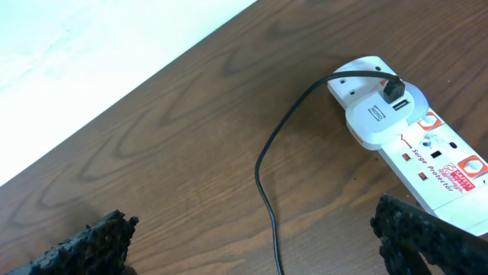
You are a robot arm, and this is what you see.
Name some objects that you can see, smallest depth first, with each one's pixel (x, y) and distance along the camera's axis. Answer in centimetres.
1. black USB cable: [394, 89], 22.0 cm
2. white power strip: [446, 176], 22.7 cm
3. white USB charger: [374, 121], 23.6 cm

